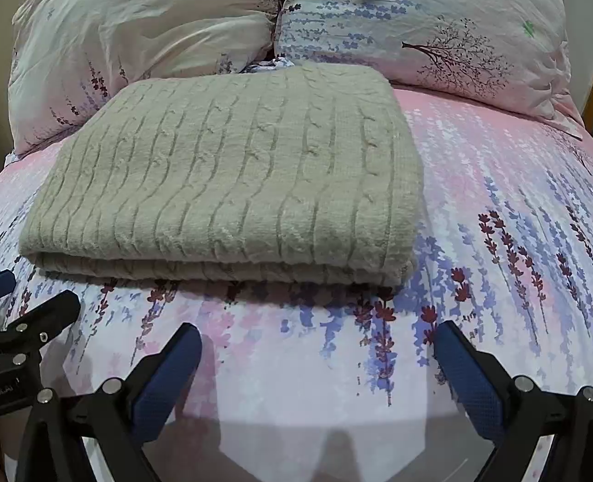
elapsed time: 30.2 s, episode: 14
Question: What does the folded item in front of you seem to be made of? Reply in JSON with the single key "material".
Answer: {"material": "knitted fabric"}

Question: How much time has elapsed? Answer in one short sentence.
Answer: The elapsed time is 30.2 s.

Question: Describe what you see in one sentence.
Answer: A folded cream cable-knit item lies on a bed with a floral sheet and matching pillows, with black and blue-grey gripper fingers in the foreground.

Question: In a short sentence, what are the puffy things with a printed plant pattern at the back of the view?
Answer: They are pillows.

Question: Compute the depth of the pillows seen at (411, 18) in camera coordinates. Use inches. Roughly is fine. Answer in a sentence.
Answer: The pillows seen at (411, 18) appears at a camera distance of 8 inches.

